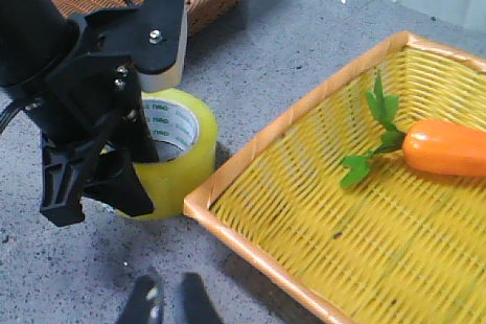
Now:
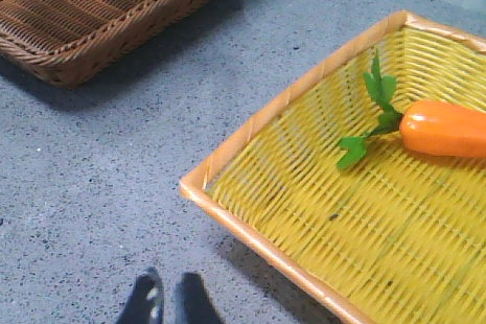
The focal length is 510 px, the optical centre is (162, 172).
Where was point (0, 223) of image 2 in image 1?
[5, 240]
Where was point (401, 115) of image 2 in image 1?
[404, 134]
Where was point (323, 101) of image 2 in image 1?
[326, 120]
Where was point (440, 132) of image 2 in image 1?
[442, 151]
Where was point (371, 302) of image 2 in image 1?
[375, 321]
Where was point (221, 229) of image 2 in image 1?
[224, 246]
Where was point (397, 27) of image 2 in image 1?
[399, 48]
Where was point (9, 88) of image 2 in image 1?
hidden
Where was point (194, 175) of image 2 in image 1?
[198, 193]
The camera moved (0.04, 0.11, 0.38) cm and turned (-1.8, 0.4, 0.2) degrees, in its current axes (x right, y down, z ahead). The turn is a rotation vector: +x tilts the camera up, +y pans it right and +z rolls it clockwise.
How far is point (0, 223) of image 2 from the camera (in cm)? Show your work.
Match in image 1: (5, 240)
Lens distortion: small
With the camera's turn undone = (5, 240) rotated by (1.8, -0.4, -0.2) degrees = (2, 224)
Parallax in x = 2 - 0 = 2 px, too small to triangulate
Estimated depth ≈ 39.3 cm
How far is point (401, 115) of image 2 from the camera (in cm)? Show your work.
Match in image 1: (404, 134)
Lens distortion: small
With the camera's turn undone = (404, 134) rotated by (1.8, -0.4, -0.2) degrees = (400, 117)
Parallax in y = 117 - 115 = 2 px, too small to triangulate
Estimated depth ≈ 39.9 cm
